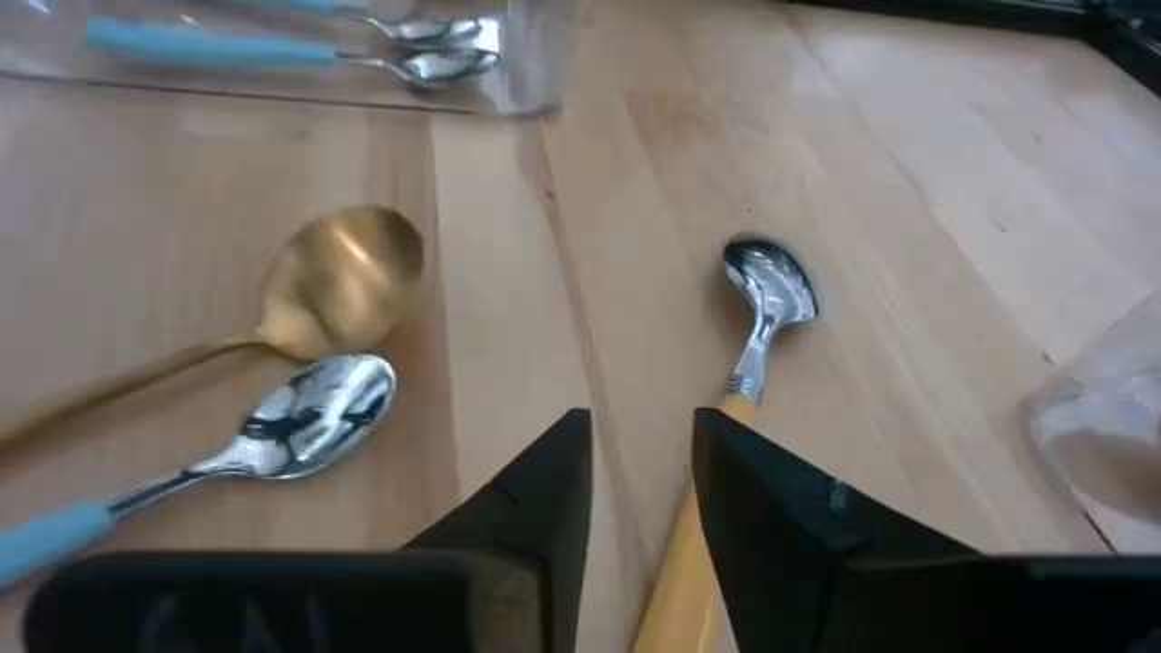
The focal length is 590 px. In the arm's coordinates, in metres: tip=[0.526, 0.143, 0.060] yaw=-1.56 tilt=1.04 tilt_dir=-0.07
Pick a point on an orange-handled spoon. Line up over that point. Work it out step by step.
Orange-handled spoon: at (764, 271)
Going straight down, the gripper lands at: (592, 536)
Gap right in the image ≈ 0.064 m
Gap up in the image ≈ 0.099 m
Image right, in the arm's axes = (cos(yaw), sin(yaw)) = (cos(-1.56), sin(-1.56)) = (0.011, -1.000)
Image up, in the arm's axes = (-sin(yaw), cos(yaw)) = (1.000, 0.011)
Move = gap right × image right + gap up × image up = 0.064 × (0.011, -1.000) + 0.099 × (1.000, 0.011) = (0.100, -0.063) m
New position = tip + move = (0.526, 0.143) + (0.100, -0.063) = (0.626, 0.080) m
Distance to move = √(0.100² + (-0.063)²) = 0.118 m
Lined up already (within 0.02 m)? 0.118 ≥ 0.02, so no
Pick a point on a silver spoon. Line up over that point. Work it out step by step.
Silver spoon: at (316, 416)
Going straight down, the gripper lands at: (592, 536)
Gap right in the image ≈ -0.075 m
Gap up in the image ≈ 0.024 m
Image right, in the arm's axes = (cos(yaw), sin(yaw)) = (cos(-1.56), sin(-1.56)) = (0.011, -1.000)
Image up, in the arm's axes = (-sin(yaw), cos(yaw)) = (1.000, 0.011)
Move = gap right × image right + gap up × image up = -0.075 × (0.011, -1.000) + 0.024 × (1.000, 0.011) = (0.023, 0.075) m
New position = tip + move = (0.526, 0.143) + (0.023, 0.075) = (0.549, 0.218) m
Distance to move = √(0.023² + 0.075²) = 0.078 m
Lined up already (within 0.02 m)? 0.078 ≥ 0.02, so no
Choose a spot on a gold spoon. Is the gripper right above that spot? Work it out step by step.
Gold spoon: at (340, 292)
Going straight down, the gripper lands at: (592, 536)
Gap right in the image ≈ -0.075 m
Gap up in the image ≈ 0.057 m
Image right, in the arm's axes = (cos(yaw), sin(yaw)) = (cos(-1.56), sin(-1.56)) = (0.011, -1.000)
Image up, in the arm's axes = (-sin(yaw), cos(yaw)) = (1.000, 0.011)
Move = gap right × image right + gap up × image up = -0.075 × (0.011, -1.000) + 0.057 × (1.000, 0.011) = (0.056, 0.076) m
New position = tip + move = (0.526, 0.143) + (0.056, 0.076) = (0.582, 0.219) m
Distance to move = √(0.056² + 0.076²) = 0.094 m
Lined up (within 0.02 m)? 0.094 ≥ 0.02, so no
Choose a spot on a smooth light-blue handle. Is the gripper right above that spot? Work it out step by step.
Smooth light-blue handle: at (178, 46)
Going straight down, the gripper lands at: (592, 536)
Gap right in the image ≈ -0.167 m
Gap up in the image ≈ 0.175 m
Image right, in the arm's axes = (cos(yaw), sin(yaw)) = (cos(-1.56), sin(-1.56)) = (0.011, -1.000)
Image up, in the arm's axes = (-sin(yaw), cos(yaw)) = (1.000, 0.011)
Move = gap right × image right + gap up × image up = -0.167 × (0.011, -1.000) + 0.175 × (1.000, 0.011) = (0.173, 0.169) m
New position = tip + move = (0.526, 0.143) + (0.173, 0.169) = (0.699, 0.312) m
Distance to move = √(0.173² + 0.169²) = 0.242 m
Lined up (within 0.02 m)? 0.242 ≥ 0.02, so no
